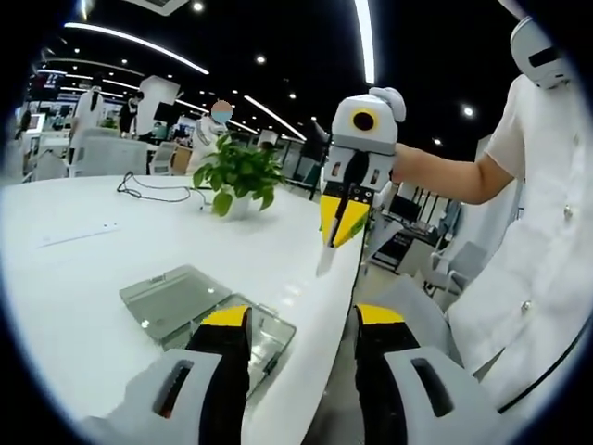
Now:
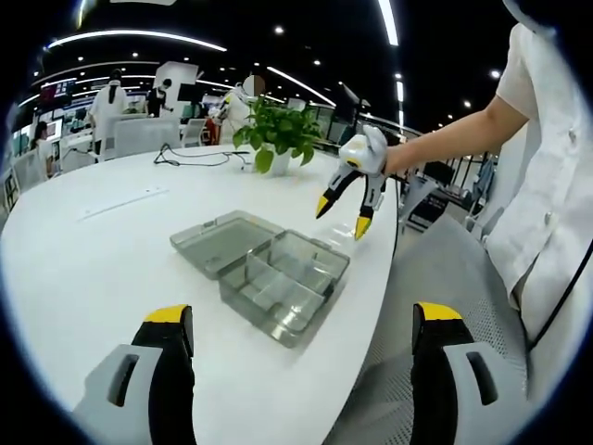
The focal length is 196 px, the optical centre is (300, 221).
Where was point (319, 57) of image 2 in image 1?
[295, 91]
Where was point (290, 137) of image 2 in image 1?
[250, 181]
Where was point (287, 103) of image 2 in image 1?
[260, 134]
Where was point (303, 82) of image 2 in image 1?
[277, 115]
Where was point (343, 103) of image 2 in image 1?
[313, 139]
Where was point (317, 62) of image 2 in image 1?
[292, 96]
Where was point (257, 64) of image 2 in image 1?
[235, 92]
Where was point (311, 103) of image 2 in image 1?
[283, 136]
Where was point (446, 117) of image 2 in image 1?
hidden
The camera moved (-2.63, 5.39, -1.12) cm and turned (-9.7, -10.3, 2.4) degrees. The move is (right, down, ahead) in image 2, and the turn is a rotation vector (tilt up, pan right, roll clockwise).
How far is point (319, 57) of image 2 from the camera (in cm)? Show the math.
In image 1: (295, 91)
Lens distortion: too large to triangulate
Depth ≈ 312.5 cm
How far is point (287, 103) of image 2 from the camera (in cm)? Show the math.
In image 1: (260, 134)
Lens distortion: too large to triangulate
Depth ≈ 471.4 cm
